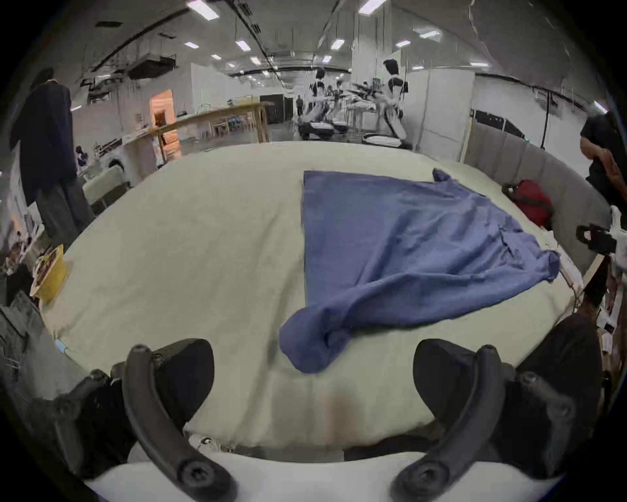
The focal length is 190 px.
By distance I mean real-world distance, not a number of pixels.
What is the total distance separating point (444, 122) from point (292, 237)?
3.352 meters

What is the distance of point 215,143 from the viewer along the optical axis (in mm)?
4283

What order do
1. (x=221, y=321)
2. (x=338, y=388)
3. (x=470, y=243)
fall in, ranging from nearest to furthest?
(x=338, y=388) → (x=221, y=321) → (x=470, y=243)

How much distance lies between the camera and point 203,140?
16.060 ft

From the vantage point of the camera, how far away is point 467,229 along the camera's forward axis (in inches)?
11.27

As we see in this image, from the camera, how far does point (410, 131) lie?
2.834 metres

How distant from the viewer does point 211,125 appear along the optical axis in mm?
4698

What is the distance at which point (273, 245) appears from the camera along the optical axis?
0.833 ft

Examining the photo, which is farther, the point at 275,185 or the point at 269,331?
the point at 275,185

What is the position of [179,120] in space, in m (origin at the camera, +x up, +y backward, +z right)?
(1.288, -1.202, -1.316)

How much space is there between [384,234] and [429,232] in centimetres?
9.4

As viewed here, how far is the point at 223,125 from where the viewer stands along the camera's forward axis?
4.800m

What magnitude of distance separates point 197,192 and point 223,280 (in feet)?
1.150

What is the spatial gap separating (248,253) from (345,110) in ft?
16.762

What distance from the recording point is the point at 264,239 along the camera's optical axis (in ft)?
0.866

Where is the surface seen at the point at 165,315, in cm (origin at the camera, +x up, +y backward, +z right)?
(-7.4, -16.3, -17.2)

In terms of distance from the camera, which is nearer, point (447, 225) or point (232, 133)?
point (447, 225)
